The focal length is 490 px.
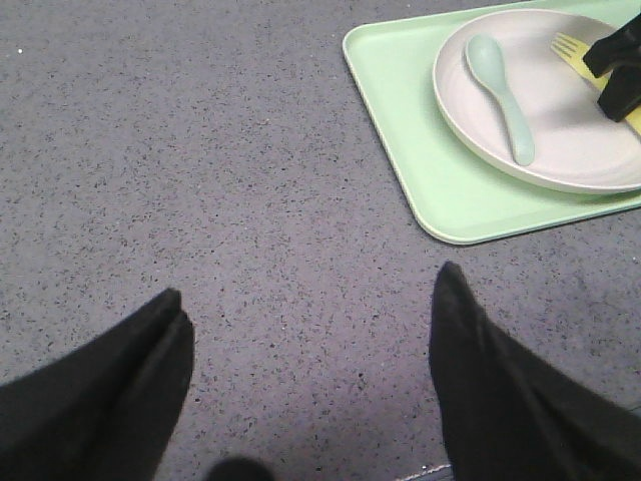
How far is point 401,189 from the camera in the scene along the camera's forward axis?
15.63 inches

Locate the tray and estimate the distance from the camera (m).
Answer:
(401, 119), 0.440 m

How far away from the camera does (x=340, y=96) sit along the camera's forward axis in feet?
1.503

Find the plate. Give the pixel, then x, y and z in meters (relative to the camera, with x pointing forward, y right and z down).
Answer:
[561,174], at (0.404, 0.196, -0.035)

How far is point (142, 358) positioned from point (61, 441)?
21mm

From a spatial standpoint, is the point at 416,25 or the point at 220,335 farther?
the point at 416,25

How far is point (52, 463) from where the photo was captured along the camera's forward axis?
0.062 meters

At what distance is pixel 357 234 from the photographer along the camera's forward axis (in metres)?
0.372

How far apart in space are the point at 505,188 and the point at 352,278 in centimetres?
15.0

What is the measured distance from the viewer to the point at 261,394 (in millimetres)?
304

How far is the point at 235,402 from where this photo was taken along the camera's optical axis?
0.988ft

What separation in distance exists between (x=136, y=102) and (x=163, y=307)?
1.309 feet

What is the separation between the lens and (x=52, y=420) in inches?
2.44

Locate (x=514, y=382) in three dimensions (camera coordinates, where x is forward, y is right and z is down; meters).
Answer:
(0.078, 0.030, 0.026)

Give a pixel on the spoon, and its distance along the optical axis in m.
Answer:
(500, 96), 0.435 m

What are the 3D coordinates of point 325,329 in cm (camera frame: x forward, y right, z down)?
(32.9, 0.2, 7.4)

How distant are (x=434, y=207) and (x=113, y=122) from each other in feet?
0.936

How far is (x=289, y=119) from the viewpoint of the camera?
440mm

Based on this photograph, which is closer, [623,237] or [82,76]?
[623,237]

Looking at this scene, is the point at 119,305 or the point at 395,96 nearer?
the point at 119,305
